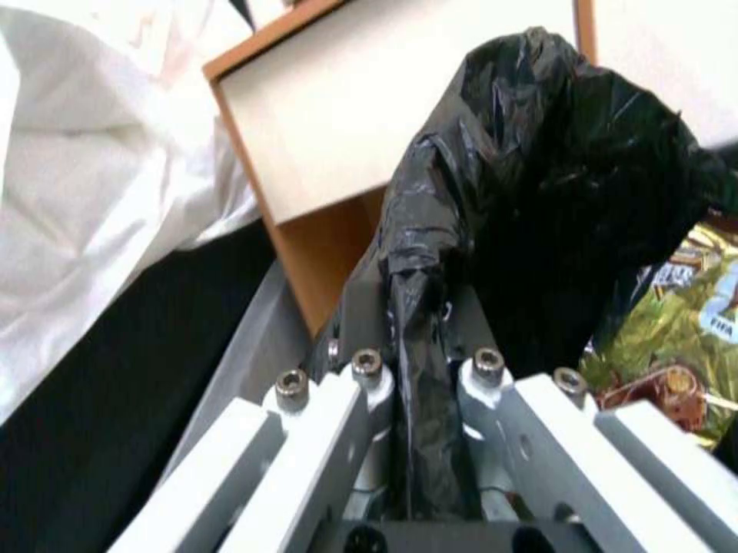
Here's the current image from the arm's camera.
Estimate the camera's range to point x=263, y=190. [inches]
~18.8 inches
How far from the camera would you say point x=33, y=316 is (inches)?
~10.8 inches
Which has more distance from the camera: point x=85, y=56 or point x=119, y=194?
Point x=119, y=194
What's the depth to point x=324, y=136 (inches)?
~16.8 inches
Relative to the camera, is point x=191, y=485 farther off than point x=560, y=115? Write 1 for yes and 0 for no.
0
Measure how far point x=191, y=485 and point x=33, y=316 are from each other. [inches]
~11.9 inches
